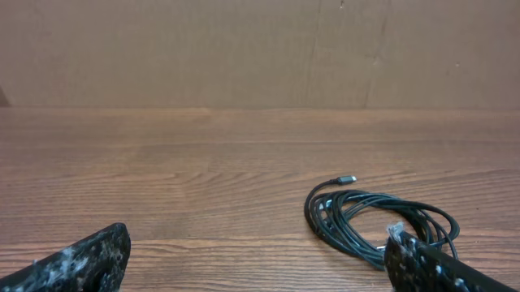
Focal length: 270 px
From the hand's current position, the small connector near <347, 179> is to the right.
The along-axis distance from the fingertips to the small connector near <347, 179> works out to 24.9 cm.
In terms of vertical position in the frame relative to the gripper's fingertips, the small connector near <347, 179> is further up.
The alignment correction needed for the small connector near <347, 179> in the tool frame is 12.5 cm to the right and 13.7 cm down.
